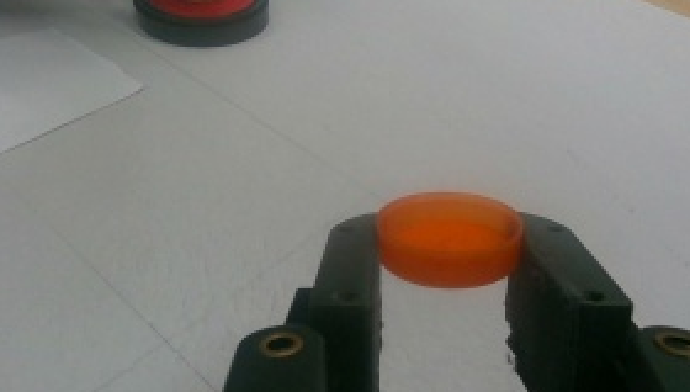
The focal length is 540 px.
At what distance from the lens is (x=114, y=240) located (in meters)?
0.19

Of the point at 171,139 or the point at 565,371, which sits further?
the point at 171,139

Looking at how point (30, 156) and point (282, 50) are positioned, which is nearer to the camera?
point (30, 156)

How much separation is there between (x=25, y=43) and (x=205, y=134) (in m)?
0.11

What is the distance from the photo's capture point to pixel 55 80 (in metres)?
0.26

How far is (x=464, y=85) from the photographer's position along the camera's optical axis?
0.897 feet

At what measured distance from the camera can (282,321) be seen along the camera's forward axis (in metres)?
0.17

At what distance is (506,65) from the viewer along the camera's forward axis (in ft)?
0.95

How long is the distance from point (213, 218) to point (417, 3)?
21.3cm

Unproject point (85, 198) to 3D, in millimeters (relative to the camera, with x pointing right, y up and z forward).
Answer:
(-93, -1, 202)

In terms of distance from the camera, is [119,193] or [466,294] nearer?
[466,294]

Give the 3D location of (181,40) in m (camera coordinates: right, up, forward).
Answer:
(-0.081, 0.077, 0.281)

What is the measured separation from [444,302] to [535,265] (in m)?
0.09

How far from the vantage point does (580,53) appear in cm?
30.7

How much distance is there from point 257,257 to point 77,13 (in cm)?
19.8

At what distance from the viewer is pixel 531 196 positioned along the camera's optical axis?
0.701 ft

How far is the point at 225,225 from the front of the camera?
195mm

